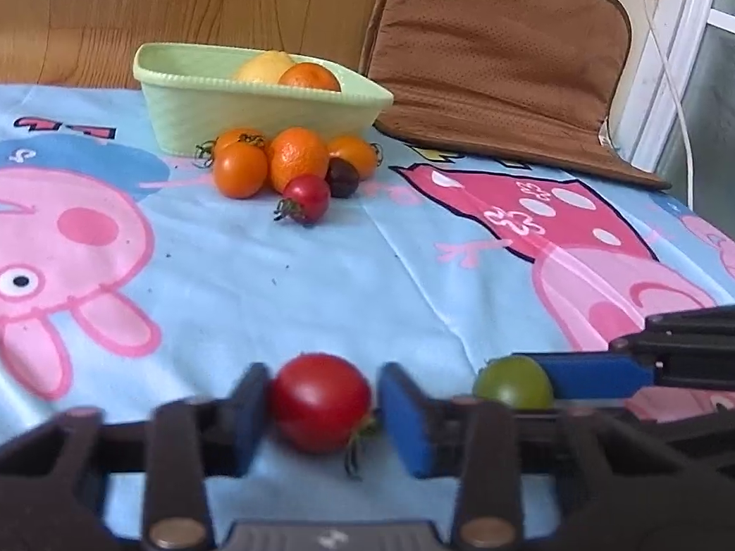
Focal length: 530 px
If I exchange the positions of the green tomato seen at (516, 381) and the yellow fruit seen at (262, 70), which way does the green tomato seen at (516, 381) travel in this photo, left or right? Left.
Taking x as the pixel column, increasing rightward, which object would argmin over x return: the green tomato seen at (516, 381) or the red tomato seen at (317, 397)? The red tomato.
